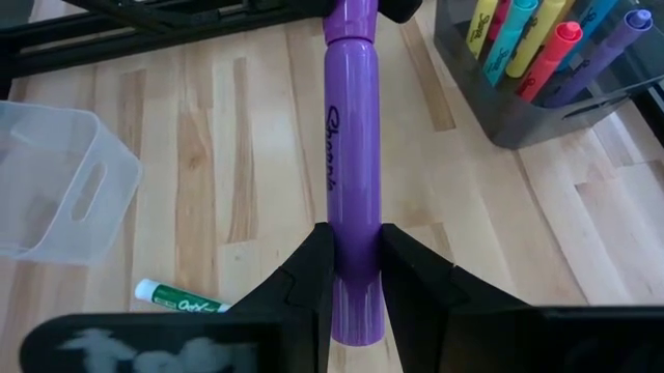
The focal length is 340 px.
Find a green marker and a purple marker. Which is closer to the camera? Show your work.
Green marker: pixel (153, 291), depth: about 30.7 cm
Purple marker: pixel (349, 25), depth: about 9.5 cm
Depths: 9.5 < 30.7
Closer to the camera: purple marker
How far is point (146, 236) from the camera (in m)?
0.343
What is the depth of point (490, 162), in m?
0.338
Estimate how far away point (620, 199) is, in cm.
31.0
